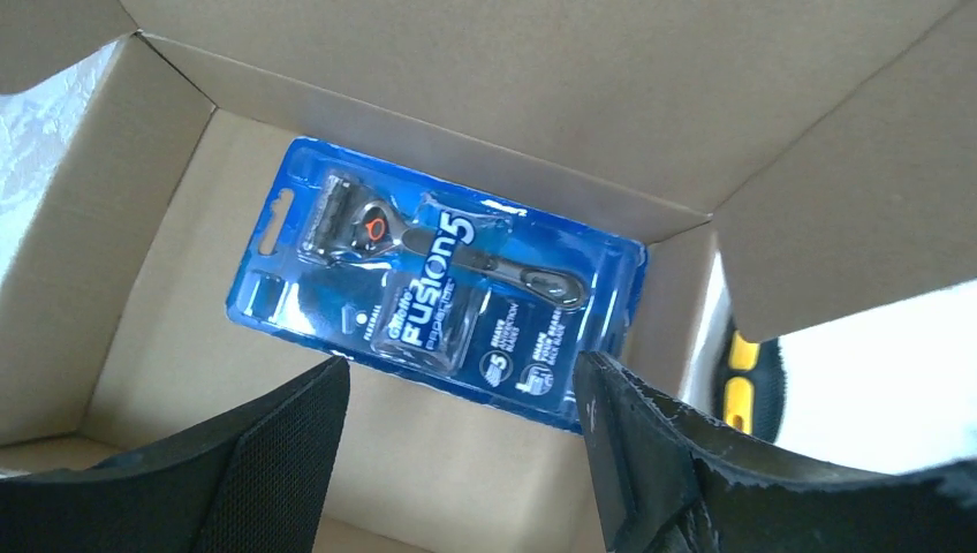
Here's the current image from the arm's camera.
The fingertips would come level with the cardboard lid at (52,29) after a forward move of 10cm.
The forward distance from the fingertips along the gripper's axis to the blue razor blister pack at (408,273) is 8cm.
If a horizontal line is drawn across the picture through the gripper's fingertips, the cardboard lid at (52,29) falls above it.
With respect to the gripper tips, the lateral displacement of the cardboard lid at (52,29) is 15cm left.
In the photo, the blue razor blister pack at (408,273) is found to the left of the gripper.
